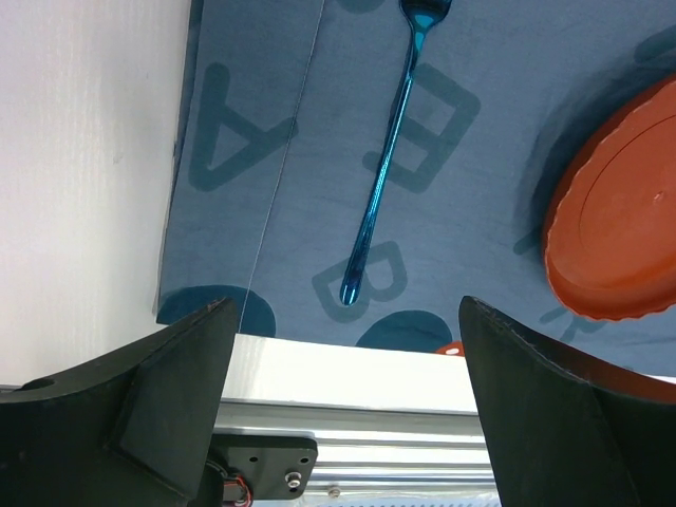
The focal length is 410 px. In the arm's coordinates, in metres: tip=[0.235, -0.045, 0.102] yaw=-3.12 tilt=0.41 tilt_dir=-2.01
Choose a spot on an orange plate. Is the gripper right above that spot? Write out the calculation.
Orange plate: at (611, 217)
Spot straight below the gripper: (316, 212)
Offset right in the image ~ 0.184 m
Offset up in the image ~ -0.016 m
Image right, in the arm's axes = (cos(yaw), sin(yaw)) = (cos(-3.12), sin(-3.12)) = (-1.000, -0.022)
Image up, in the arm's axes = (-sin(yaw), cos(yaw)) = (0.022, -1.000)
Move = offset right * image right + offset up * image up = 0.184 * (-1.000, -0.022) + (-0.016) * (0.022, -1.000) = (-0.184, 0.012) m
New position = tip + move = (0.235, -0.045) + (-0.184, 0.012) = (0.051, -0.033) m
Length of the move = sqrt((-0.184)**2 + 0.012**2) = 0.184 m
Lined up (within 0.02 m)? 0.184 >= 0.02, so no
